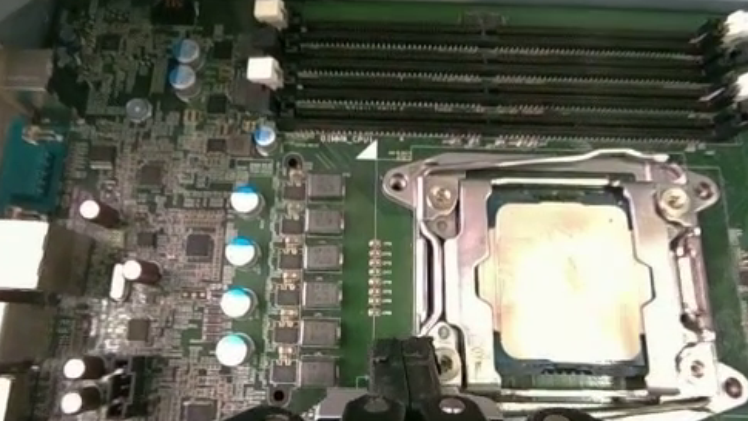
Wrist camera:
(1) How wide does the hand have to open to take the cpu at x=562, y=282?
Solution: About 0.049 metres.
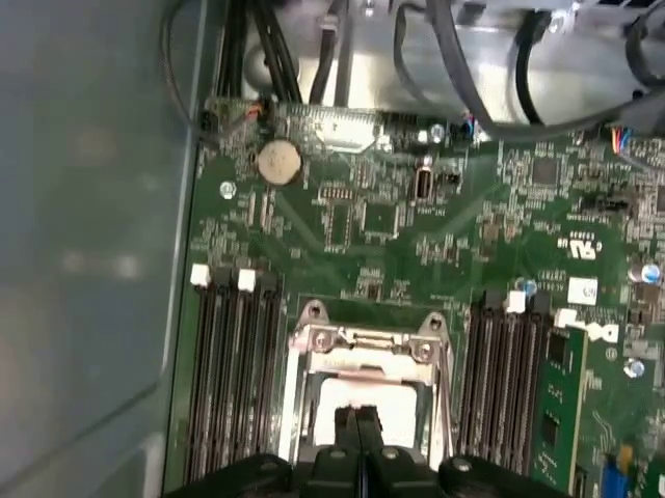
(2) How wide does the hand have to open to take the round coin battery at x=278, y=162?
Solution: About 0.020 metres.
